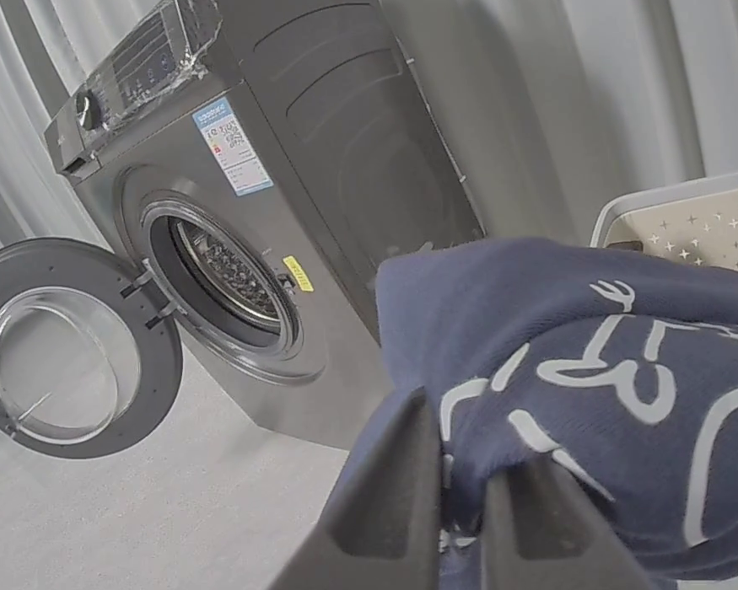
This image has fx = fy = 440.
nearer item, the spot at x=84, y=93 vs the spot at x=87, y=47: The spot at x=84, y=93
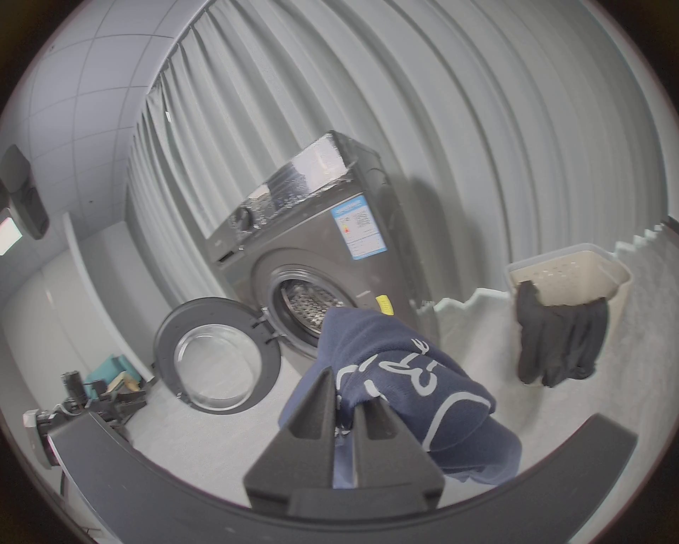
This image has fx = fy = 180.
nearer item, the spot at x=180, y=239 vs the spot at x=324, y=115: The spot at x=324, y=115
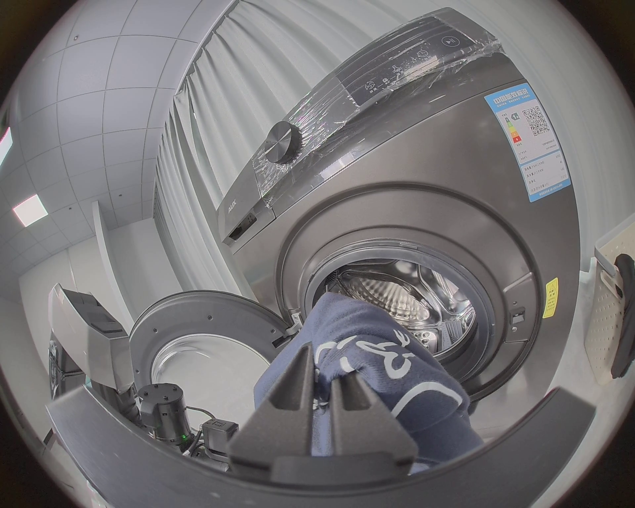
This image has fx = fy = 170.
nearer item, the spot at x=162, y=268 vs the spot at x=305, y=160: The spot at x=305, y=160
